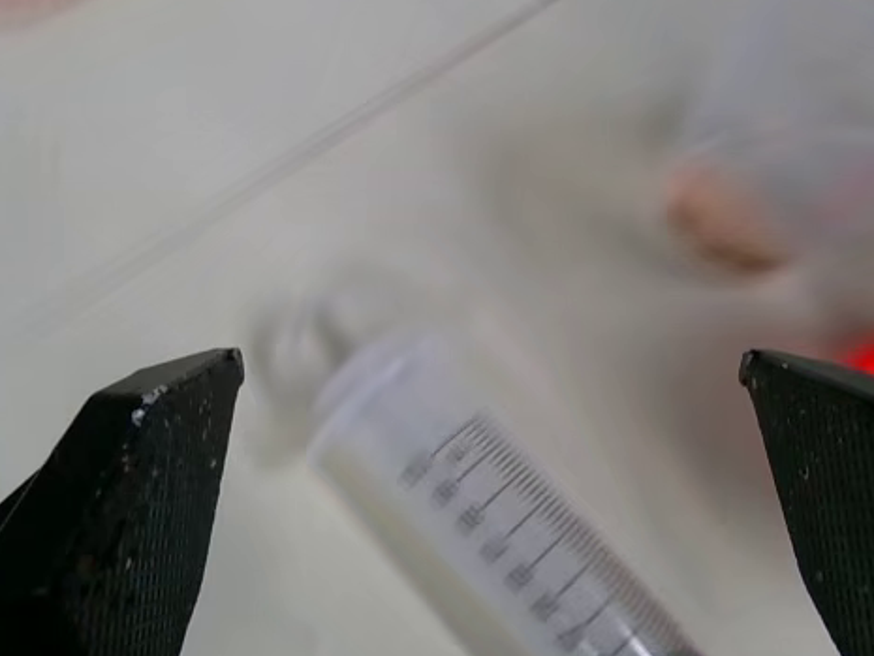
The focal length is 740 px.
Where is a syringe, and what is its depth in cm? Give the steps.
Position in the image: (504, 557)
Endpoints: (457, 628), (585, 523)
Size in the image = sqrt((585 - 457)**2 + (628 - 523)**2) = 166 px
True size ~ 4.8 cm
Distance from the camera = focal length * true size / size in the image = 740 * 4.8 / 166 = 21.4 cm
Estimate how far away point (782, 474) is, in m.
0.09
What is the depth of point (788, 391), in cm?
9.1
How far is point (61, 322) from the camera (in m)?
0.25
